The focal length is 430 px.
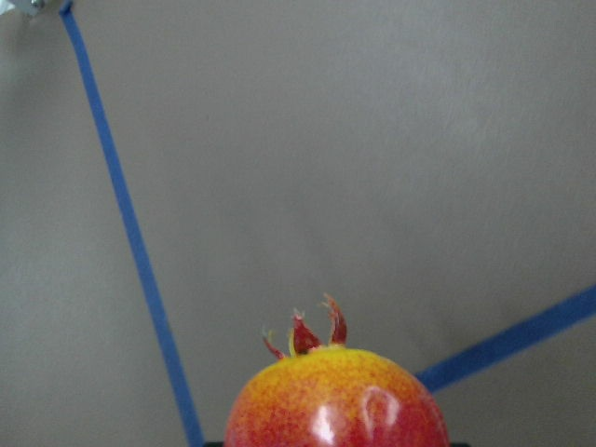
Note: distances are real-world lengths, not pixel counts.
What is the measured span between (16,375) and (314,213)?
0.762ft

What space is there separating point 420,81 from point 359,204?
0.08 m

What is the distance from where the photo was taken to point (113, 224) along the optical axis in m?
0.29

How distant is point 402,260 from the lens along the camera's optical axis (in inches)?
8.79

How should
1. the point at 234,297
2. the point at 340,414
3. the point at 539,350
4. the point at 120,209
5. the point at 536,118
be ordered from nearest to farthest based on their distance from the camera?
the point at 340,414 < the point at 539,350 < the point at 536,118 < the point at 234,297 < the point at 120,209

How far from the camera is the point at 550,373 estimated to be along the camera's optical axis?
189mm

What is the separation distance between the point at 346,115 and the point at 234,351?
0.15 m

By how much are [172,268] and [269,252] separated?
0.07 meters

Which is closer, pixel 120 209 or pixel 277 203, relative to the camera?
pixel 277 203

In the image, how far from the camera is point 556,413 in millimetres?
185

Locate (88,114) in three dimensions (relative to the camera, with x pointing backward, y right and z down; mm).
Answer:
(-331, -161, -83)

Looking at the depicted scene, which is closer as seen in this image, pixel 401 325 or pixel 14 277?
pixel 401 325

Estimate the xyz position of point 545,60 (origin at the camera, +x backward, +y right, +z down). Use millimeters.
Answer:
(-224, 129, -85)

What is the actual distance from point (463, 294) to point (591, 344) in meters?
0.06

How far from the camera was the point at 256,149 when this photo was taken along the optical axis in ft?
0.89

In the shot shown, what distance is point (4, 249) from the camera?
0.32 m

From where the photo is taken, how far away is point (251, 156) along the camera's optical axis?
0.886ft

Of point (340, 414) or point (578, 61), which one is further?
point (578, 61)

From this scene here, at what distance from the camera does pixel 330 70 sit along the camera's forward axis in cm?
26.7

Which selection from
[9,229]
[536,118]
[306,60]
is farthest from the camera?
[9,229]

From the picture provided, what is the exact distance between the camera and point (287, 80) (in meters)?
0.28

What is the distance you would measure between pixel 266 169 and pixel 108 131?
13.8 centimetres

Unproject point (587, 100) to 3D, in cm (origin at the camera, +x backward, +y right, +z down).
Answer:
(-21.2, 14.3, -6.0)
